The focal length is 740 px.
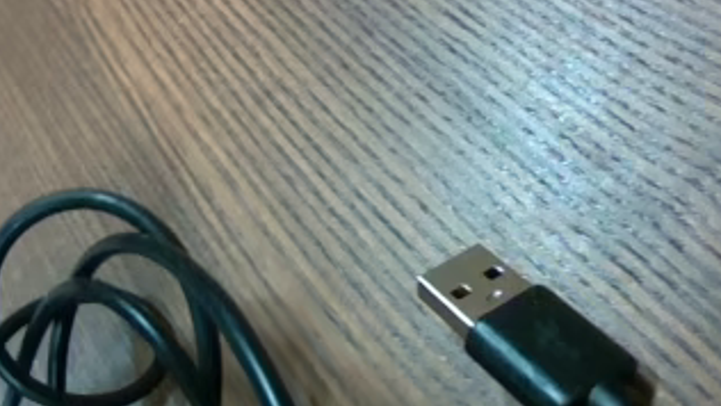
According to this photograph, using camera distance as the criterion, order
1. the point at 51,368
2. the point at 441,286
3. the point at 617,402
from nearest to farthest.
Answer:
the point at 617,402 → the point at 441,286 → the point at 51,368

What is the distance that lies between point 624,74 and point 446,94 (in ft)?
0.098

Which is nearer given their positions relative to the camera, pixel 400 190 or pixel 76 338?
pixel 400 190

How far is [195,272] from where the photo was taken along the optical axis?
108 mm

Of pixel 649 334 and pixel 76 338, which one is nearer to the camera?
pixel 649 334

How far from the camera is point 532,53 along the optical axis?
0.416 ft

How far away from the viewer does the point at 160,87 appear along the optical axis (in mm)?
176

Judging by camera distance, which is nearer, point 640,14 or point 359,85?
point 640,14

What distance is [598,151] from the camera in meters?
0.114

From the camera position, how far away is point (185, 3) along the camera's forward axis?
0.183 metres

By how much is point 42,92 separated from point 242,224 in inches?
3.66

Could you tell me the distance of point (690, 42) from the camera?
0.373 feet

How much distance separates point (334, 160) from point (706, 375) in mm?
73

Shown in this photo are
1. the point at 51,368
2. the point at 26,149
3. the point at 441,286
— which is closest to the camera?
the point at 441,286

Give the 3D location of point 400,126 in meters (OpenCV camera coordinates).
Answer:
(0.007, -0.013, 0.135)

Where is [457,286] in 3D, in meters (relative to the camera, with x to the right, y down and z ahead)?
(0.015, 0.013, 0.114)

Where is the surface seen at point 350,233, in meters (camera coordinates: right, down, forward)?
(-0.002, 0.006, 0.132)

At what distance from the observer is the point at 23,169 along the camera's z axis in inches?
7.63

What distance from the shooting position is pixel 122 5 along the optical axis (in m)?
0.198

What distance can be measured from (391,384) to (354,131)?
49 mm

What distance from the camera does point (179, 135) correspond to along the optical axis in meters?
0.166

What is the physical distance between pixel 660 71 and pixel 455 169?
1.34 inches

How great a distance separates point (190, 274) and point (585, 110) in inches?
2.58
